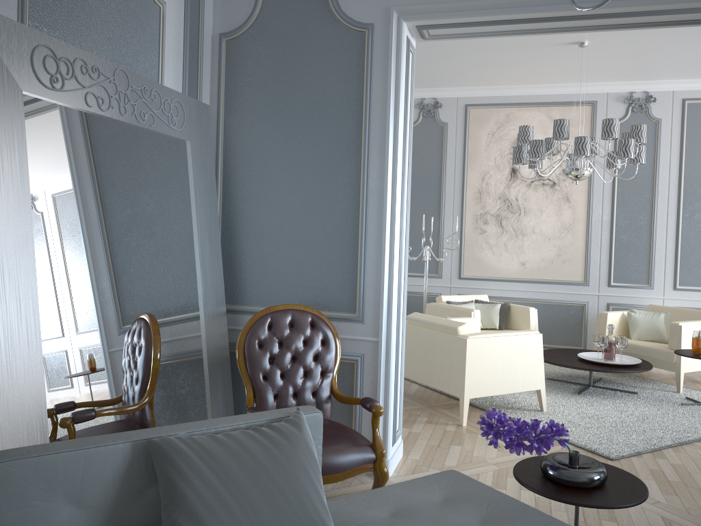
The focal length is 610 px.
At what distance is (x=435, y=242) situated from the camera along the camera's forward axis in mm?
6490

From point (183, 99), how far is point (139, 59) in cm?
29

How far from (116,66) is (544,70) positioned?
4.32 metres

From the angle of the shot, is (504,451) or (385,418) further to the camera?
(504,451)

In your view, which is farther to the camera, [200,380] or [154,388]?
[200,380]

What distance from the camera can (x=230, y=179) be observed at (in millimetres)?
3136

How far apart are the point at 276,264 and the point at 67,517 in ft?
6.05

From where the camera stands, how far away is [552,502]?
271 centimetres

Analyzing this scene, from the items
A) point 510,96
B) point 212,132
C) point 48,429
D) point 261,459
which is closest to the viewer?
point 261,459

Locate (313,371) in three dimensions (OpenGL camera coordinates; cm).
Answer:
(-17, -55, -278)

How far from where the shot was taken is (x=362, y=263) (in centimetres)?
294

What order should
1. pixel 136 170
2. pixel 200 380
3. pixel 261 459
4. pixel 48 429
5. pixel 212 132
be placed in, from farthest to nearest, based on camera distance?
pixel 212 132 > pixel 200 380 > pixel 136 170 > pixel 48 429 > pixel 261 459

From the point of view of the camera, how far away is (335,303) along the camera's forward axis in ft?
9.82

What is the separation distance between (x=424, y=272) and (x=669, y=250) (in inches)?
93.3

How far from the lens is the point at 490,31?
298 cm

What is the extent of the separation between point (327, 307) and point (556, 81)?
413 centimetres

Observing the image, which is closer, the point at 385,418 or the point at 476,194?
the point at 385,418

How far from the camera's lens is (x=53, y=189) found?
2001 millimetres

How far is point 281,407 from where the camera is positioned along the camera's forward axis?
2695 mm

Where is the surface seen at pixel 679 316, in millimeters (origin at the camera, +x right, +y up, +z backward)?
(2913, -570, -5376)

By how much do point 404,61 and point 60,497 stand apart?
233 cm

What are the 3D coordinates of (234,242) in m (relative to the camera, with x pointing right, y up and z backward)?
(-0.60, 0.05, -3.14)

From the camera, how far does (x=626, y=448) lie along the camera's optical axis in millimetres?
3428
